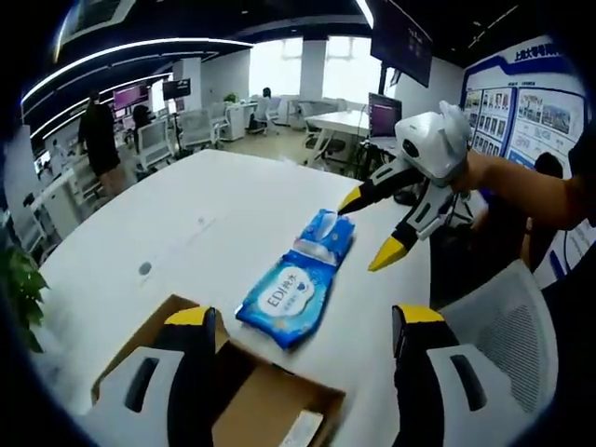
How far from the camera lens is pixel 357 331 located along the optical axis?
292mm

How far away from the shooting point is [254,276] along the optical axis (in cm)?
37.7

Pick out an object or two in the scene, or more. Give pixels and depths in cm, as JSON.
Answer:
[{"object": "wipes pack", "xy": [300, 289], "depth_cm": 32.4}]

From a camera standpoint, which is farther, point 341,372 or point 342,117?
point 342,117

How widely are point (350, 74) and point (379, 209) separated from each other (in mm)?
4658

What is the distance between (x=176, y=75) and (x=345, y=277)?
714.6cm

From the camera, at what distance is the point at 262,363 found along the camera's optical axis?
0.237 metres

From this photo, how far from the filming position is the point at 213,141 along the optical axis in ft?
8.295

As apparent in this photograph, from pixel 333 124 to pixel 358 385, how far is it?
2.196 m

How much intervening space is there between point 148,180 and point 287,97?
4653mm

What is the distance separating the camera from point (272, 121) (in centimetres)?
426.1

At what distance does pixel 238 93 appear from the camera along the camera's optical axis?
468.6 cm

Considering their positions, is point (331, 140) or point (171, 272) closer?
point (171, 272)

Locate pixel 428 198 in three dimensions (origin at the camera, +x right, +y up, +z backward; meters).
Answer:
(0.137, 0.025, -0.187)

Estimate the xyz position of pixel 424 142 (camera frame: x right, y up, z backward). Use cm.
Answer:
(11.5, 7.6, -15.4)

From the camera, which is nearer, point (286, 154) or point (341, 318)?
point (341, 318)

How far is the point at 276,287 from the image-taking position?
32.3cm

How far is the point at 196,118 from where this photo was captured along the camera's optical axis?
241.8 cm
